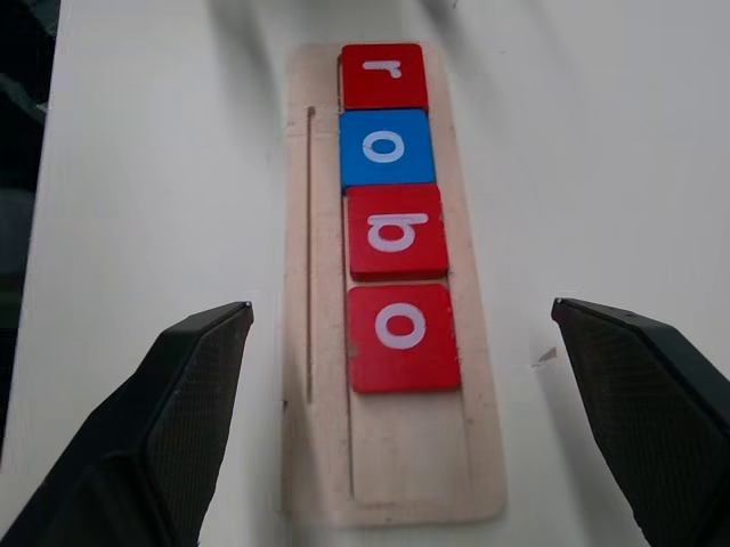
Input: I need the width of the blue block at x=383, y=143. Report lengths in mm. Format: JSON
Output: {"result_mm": 28}
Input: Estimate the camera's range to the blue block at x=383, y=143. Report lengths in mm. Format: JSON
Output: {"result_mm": 137}
